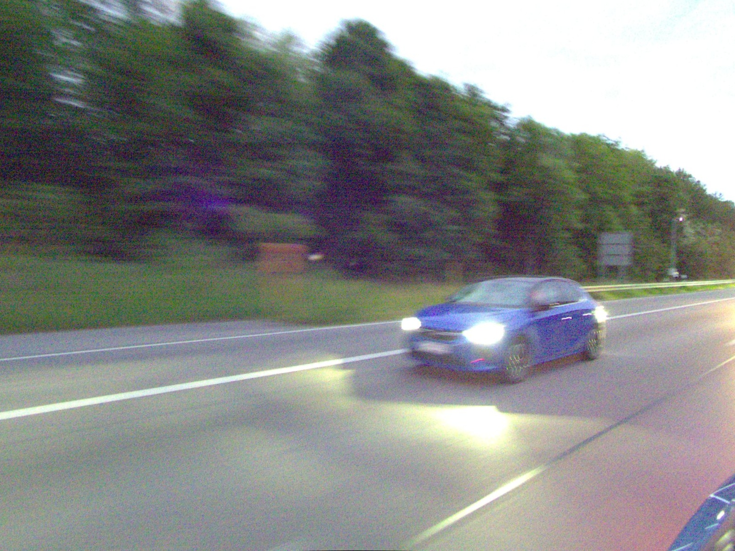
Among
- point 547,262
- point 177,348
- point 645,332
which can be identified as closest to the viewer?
point 177,348

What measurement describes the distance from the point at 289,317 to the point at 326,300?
185 centimetres

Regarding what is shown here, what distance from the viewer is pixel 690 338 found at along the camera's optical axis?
1051 centimetres

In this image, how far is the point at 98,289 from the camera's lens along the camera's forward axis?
513 inches

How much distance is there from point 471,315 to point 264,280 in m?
10.8

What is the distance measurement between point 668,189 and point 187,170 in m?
71.0

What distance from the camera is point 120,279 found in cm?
1386

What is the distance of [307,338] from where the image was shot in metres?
10.0

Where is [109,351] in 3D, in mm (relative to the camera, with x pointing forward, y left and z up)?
(8212, 4704, -1339)

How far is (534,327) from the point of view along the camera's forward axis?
21.0 ft

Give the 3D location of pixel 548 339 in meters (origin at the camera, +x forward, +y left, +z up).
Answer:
(6.74, -2.65, -0.90)

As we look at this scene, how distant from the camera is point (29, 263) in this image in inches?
533

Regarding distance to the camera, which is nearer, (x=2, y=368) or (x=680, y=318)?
(x=2, y=368)

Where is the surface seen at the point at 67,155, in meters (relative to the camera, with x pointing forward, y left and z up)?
(24.24, 16.22, 6.21)

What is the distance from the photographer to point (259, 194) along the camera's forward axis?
2287 cm

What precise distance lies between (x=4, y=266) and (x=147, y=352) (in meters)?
8.36

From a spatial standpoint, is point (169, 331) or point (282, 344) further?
point (169, 331)

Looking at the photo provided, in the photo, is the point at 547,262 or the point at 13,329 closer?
the point at 13,329

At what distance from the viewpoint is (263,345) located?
29.8 ft

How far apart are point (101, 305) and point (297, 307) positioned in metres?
5.13

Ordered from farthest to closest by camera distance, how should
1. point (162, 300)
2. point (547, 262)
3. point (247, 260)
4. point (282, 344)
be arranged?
point (547, 262) > point (247, 260) > point (162, 300) > point (282, 344)

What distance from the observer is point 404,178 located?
93.9 ft

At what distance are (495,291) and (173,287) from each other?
10472mm
